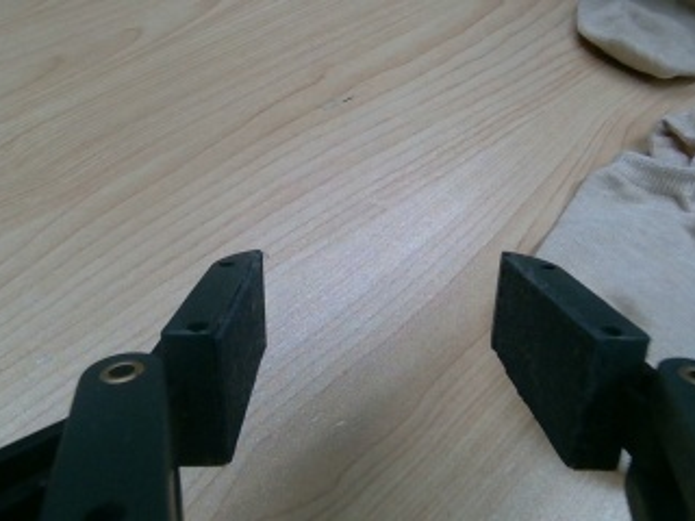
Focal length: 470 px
**Question:** What is the distance between the camera and the point at column 68, row 307?
(A) 16 mm (B) 35 mm (C) 155 mm (D) 73 mm
**Answer:** (C)

**Question:** Which is the closer of the two, the point at column 127, row 302 or the table seen at column 144, row 142?
(A) the table seen at column 144, row 142 (B) the point at column 127, row 302
**Answer:** (B)

**Question:** quick check: the point at column 192, row 150 or the point at column 31, row 407 closer to cam?
(A) the point at column 192, row 150 (B) the point at column 31, row 407
**Answer:** (B)

**Question:** Depth reading at the point at column 11, row 428?
(A) 133 mm (B) 992 mm (C) 507 mm (D) 260 mm
**Answer:** (A)

**Question:** I need to know which is nearer the camera, the point at column 211, row 222 or the point at column 513, row 318.
(A) the point at column 513, row 318 (B) the point at column 211, row 222
**Answer:** (A)

